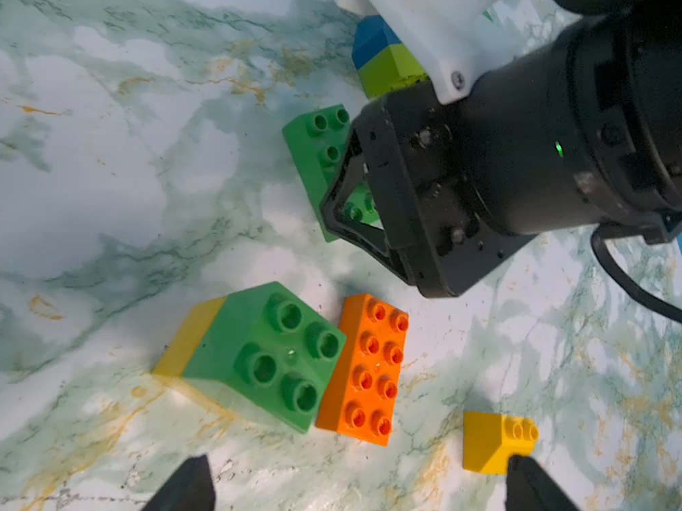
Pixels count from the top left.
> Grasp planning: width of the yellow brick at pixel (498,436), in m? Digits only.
0.041
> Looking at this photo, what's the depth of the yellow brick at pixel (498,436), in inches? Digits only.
10.3
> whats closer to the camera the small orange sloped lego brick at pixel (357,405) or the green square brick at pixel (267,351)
green square brick
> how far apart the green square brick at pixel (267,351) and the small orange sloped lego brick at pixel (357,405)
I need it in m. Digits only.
0.099
